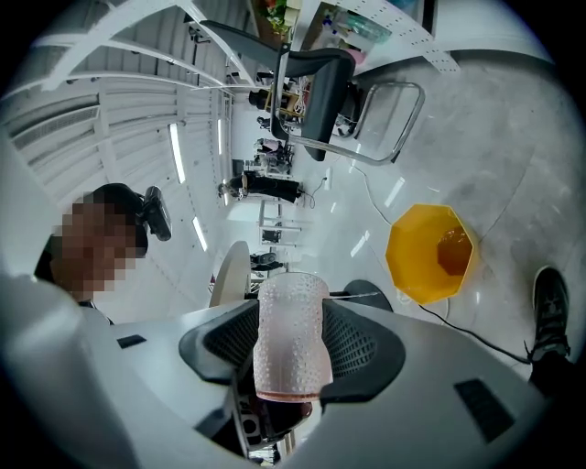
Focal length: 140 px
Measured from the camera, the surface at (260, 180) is 232cm away.
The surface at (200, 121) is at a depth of 314cm.
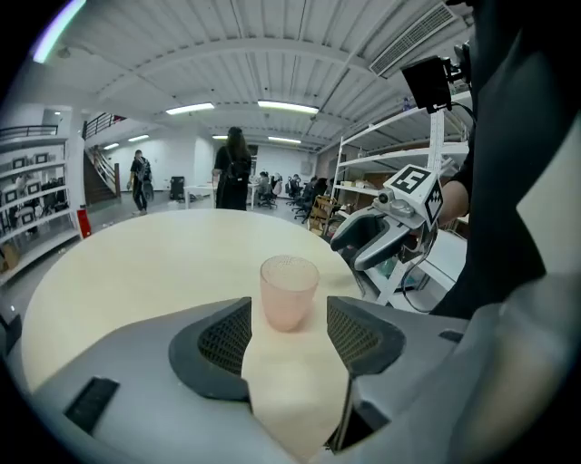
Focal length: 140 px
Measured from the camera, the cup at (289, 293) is 14cm away.
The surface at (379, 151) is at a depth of 215cm.
